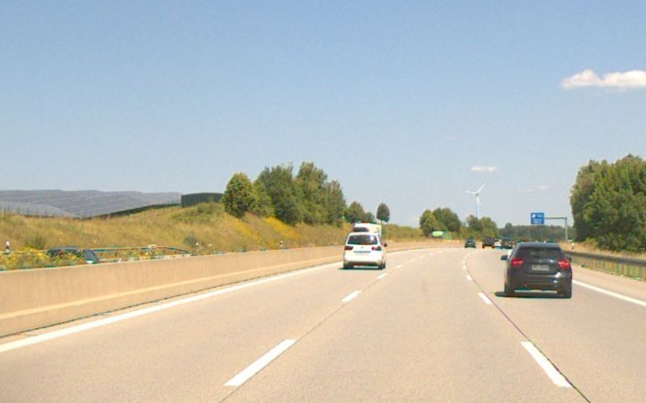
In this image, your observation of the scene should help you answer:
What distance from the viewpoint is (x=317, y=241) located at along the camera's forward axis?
3045 inches

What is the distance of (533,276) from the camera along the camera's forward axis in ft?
109

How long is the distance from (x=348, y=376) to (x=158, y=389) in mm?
2191

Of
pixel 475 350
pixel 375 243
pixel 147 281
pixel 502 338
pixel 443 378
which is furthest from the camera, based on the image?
pixel 375 243

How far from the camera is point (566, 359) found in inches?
652

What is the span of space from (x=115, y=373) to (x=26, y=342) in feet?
14.3

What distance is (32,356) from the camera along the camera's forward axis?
1653 cm

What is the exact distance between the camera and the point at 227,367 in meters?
15.4

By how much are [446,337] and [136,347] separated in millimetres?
4735

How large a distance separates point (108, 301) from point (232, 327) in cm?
511

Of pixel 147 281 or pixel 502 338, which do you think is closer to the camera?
pixel 502 338

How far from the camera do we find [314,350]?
1753 cm

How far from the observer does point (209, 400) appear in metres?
12.3

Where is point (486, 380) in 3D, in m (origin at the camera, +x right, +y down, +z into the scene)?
(1.75, 1.83, 14.07)

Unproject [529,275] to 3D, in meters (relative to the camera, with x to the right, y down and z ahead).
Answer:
(5.24, 1.80, 33.44)

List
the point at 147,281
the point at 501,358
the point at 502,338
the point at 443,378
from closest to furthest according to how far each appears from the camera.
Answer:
1. the point at 443,378
2. the point at 501,358
3. the point at 502,338
4. the point at 147,281

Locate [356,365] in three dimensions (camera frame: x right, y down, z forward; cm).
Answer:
(40, 185, 1561)

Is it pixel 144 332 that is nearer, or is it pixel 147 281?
pixel 144 332

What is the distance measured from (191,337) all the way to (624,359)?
21.7 feet

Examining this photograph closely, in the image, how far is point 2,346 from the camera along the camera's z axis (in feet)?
58.6

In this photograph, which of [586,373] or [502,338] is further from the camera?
[502,338]

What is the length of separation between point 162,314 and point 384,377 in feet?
38.5

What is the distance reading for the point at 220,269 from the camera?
4026cm
